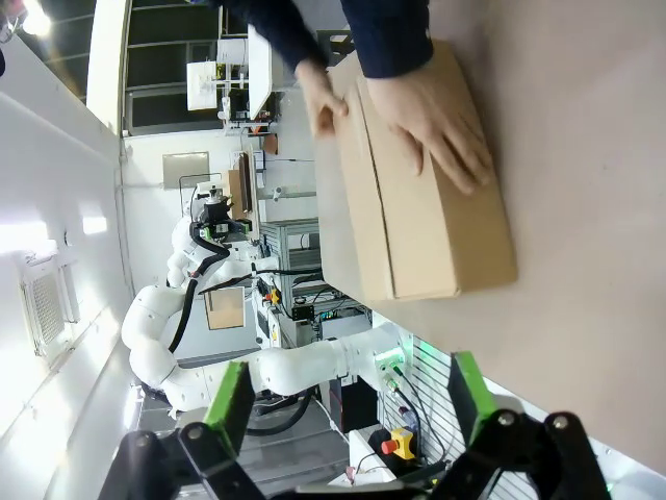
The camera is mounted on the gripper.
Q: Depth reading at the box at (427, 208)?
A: 429 mm
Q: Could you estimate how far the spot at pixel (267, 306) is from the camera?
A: 2564 mm
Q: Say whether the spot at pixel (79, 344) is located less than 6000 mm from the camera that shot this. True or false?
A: true
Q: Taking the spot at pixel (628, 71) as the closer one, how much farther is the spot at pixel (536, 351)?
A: 160 mm
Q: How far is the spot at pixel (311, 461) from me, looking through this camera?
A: 3502 mm
